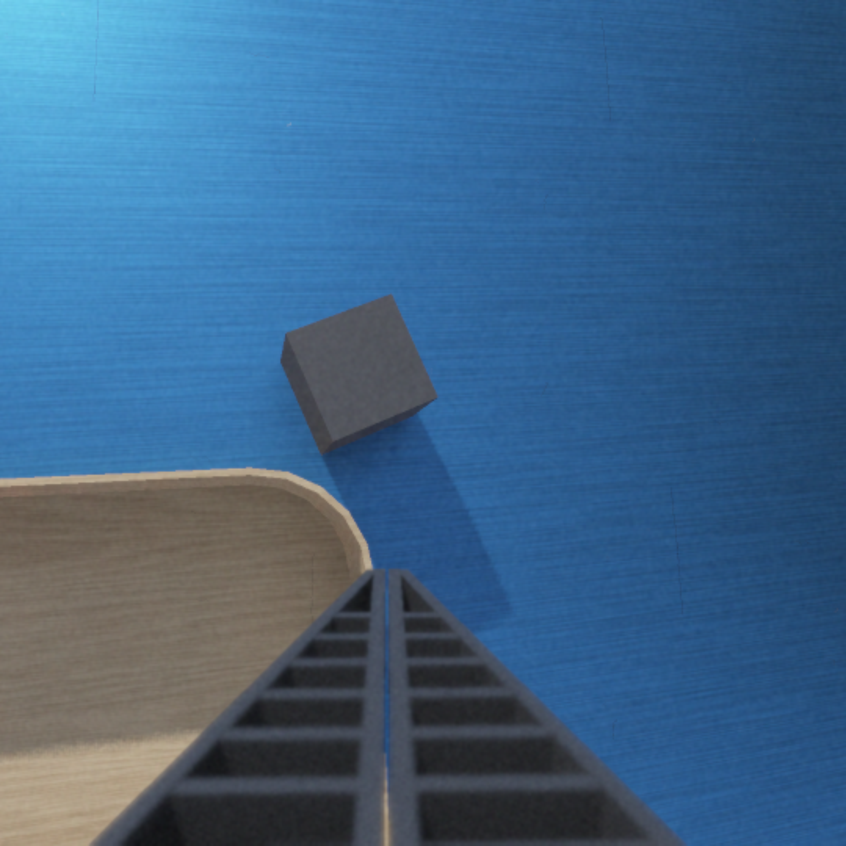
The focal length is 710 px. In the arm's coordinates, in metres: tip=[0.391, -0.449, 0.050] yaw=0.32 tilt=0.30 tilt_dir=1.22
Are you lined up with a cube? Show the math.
Cube: at (356, 373)
Going straight down, the gripper lands at: (317, 575)
Error right in the image ≈ 0.008 m
Error up in the image ≈ 0.073 m
Image right, in the arm's axes = (cos(yaw), sin(yaw)) = (cos(0.32), sin(0.32)) = (0.949, 0.315)
Image up, in the arm's axes = (-sin(yaw), cos(yaw)) = (-0.315, 0.949)
Move = error right × image right + error up × image up = 0.008 × (0.949, 0.315) + 0.073 × (-0.315, 0.949) = (-0.015, 0.072) m
New position = tip + move = (0.391, -0.449) + (-0.015, 0.072) = (0.376, -0.377) m
Distance to move = √((-0.015)² + 0.072²) = 0.074 m
Lined up (within 0.02 m)? 0.074 ≥ 0.02, so no
